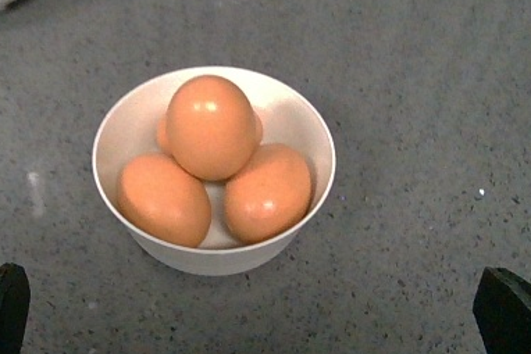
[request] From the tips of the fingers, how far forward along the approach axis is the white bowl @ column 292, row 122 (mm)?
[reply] 189mm
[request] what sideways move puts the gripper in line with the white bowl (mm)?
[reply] 43mm to the right
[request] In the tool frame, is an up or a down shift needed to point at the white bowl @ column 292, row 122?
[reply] down
